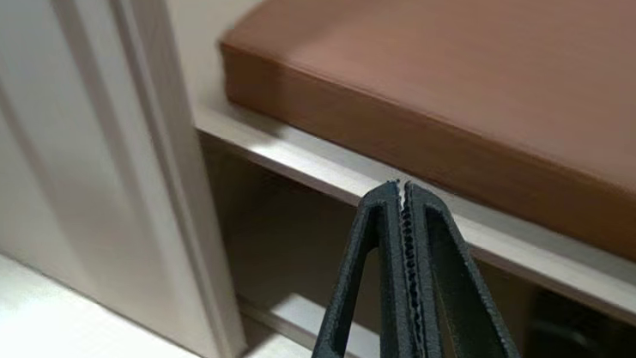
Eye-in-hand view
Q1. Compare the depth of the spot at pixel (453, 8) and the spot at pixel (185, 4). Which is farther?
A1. spot at pixel (185, 4)

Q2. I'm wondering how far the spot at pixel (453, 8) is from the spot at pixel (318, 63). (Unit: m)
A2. 0.193

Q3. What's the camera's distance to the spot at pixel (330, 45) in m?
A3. 0.622

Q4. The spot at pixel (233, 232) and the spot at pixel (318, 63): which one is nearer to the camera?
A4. spot at pixel (318, 63)

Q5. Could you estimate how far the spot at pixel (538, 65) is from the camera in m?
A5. 0.592

